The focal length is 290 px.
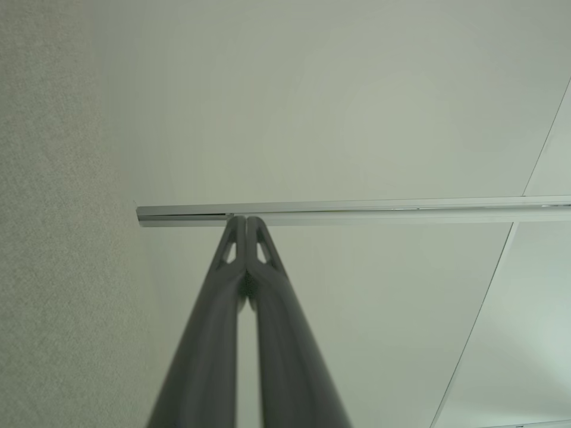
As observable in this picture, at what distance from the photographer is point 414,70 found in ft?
2.10

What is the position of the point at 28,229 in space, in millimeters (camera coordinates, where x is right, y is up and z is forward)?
(-180, -11, 183)

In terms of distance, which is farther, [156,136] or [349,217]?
[349,217]

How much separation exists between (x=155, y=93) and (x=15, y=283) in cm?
51.6

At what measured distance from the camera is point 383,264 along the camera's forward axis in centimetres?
88.6

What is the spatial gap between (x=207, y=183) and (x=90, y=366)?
1.606 feet

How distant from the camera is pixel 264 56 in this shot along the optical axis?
1.908 ft

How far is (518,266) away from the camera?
94.7 centimetres

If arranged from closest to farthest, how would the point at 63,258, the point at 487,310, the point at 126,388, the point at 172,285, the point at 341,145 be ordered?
1. the point at 63,258
2. the point at 126,388
3. the point at 341,145
4. the point at 172,285
5. the point at 487,310

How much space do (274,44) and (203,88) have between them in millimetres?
171

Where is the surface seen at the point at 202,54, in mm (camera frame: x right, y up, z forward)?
(-166, 323, 559)

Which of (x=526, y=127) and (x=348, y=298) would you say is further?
(x=348, y=298)

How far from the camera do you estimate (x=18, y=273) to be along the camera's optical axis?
0.17m

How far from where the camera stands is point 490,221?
816 mm

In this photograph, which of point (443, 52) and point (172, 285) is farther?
point (172, 285)

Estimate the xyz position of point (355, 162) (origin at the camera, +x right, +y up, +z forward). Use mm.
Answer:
(170, 126, 722)

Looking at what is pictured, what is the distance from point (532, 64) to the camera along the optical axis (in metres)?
0.66

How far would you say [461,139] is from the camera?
0.73m

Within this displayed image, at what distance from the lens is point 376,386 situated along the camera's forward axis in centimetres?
112.2

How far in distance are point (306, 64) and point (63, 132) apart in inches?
19.94

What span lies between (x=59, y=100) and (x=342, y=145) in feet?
1.91

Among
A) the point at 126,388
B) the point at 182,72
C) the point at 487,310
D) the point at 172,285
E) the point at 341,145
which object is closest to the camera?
the point at 126,388

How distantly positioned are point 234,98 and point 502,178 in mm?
698
